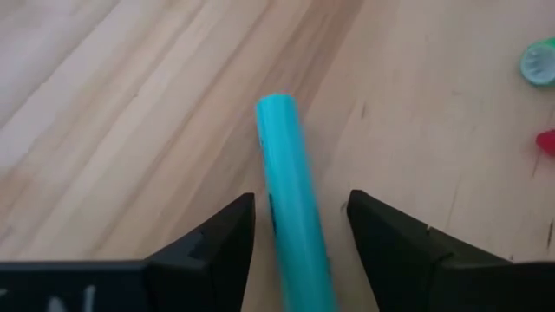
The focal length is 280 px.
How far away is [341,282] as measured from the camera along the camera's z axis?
2.85 inches

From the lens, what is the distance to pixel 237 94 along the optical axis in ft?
0.318

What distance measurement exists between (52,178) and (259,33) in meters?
0.089

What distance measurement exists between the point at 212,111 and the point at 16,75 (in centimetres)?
8.5

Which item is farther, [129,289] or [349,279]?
[349,279]

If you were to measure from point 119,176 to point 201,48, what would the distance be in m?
0.054

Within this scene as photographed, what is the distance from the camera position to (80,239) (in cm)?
8.6

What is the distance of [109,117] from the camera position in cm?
10.0

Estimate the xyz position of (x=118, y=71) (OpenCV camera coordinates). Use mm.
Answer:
(-61, -33, 106)

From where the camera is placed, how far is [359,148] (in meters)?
0.082

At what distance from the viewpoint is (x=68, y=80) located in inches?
4.21

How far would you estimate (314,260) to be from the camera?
68mm

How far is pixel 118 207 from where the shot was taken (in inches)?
3.48

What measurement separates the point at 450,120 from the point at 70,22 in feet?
0.492

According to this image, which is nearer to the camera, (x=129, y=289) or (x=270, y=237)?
(x=129, y=289)

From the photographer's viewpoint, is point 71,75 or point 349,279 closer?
point 349,279

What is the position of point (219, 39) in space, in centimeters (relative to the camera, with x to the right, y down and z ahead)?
(-2.3, -4.5, 10.5)
